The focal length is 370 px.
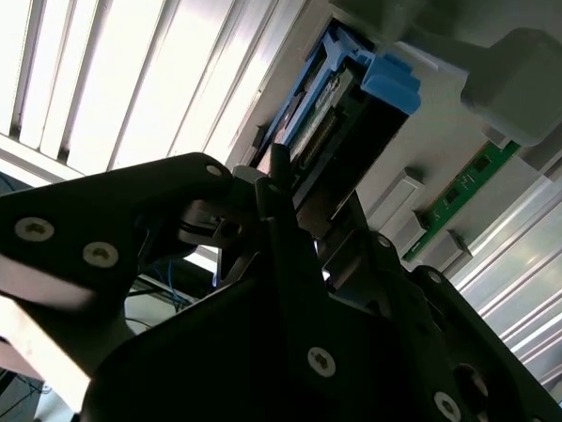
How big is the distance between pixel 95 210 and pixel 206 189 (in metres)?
0.032

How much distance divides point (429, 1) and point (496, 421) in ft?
0.737

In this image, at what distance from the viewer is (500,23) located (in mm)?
224

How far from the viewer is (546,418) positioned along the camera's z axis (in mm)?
85

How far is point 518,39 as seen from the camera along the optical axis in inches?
4.42

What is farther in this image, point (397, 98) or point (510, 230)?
point (510, 230)

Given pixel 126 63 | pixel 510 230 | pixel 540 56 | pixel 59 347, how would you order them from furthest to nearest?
pixel 510 230 → pixel 126 63 → pixel 540 56 → pixel 59 347

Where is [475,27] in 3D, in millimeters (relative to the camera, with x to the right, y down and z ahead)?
(119, -113, 226)

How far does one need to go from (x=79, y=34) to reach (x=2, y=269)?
0.248 m

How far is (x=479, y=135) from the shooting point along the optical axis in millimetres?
258

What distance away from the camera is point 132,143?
11.48 inches

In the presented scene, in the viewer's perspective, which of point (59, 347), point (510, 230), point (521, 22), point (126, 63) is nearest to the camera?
point (59, 347)

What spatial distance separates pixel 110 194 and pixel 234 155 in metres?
0.203

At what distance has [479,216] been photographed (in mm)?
291

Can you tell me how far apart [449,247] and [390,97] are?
0.215 metres

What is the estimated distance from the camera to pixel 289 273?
0.271 feet

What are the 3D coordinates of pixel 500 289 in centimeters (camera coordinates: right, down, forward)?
(19.9, 7.2, 33.5)

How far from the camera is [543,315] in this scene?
1.137 feet

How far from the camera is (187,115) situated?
10.88 inches

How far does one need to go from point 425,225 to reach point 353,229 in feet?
0.569

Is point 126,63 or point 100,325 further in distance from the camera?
point 126,63

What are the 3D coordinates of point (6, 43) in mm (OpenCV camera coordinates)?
(-194, -118, 259)

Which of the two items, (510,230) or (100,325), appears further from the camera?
(510,230)
